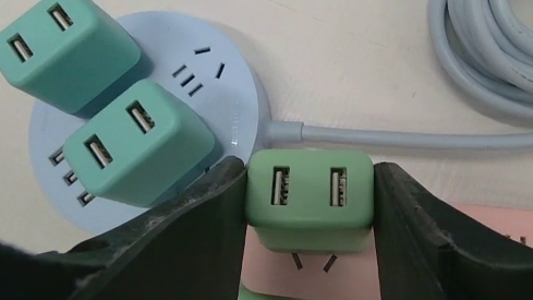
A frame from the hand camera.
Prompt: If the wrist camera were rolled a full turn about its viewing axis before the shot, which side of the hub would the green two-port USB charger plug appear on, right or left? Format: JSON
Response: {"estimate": "right"}

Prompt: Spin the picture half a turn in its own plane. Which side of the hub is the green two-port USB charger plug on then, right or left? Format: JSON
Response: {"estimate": "left"}

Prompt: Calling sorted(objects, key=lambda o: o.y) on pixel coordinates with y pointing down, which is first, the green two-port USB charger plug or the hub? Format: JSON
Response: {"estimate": "the hub"}

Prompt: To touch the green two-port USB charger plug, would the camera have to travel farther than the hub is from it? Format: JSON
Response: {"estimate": "no"}

